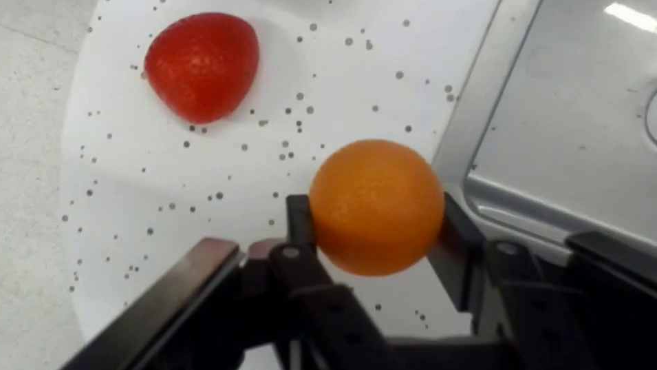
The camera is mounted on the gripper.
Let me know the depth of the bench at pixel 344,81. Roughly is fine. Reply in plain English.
That's 216 mm.
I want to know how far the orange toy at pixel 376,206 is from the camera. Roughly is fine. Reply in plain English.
Its depth is about 148 mm.
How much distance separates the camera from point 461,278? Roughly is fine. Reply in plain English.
About 141 mm from the camera.
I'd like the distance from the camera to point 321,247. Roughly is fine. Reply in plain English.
159 mm from the camera.
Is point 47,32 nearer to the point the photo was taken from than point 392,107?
no
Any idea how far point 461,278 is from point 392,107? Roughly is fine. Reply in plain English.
The distance is about 96 mm.
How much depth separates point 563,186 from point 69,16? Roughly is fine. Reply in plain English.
By about 472 mm.
